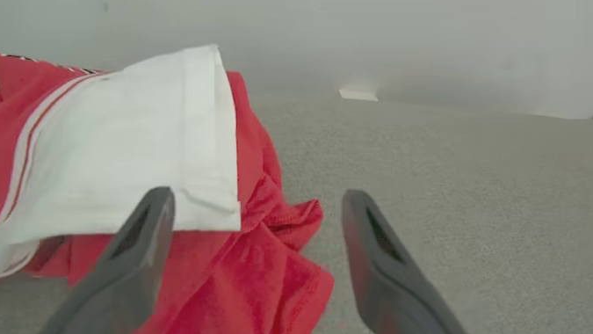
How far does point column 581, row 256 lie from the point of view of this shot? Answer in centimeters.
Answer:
That's 35.2 centimeters.
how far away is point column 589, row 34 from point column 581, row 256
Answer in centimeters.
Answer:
Just about 49.4 centimeters.
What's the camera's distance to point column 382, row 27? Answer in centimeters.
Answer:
Depth: 59.8 centimeters.
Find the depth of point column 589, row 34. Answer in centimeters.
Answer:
Close to 69.1 centimeters.
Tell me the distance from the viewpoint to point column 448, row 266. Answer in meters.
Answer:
I'd say 0.304 meters.
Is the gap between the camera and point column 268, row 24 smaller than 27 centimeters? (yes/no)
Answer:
No.
